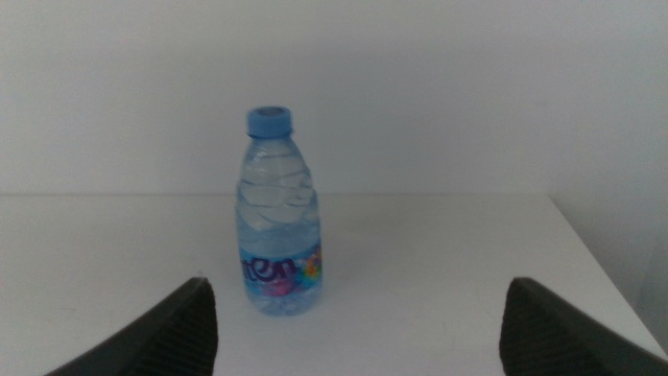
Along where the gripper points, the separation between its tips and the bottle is 8.5 in.
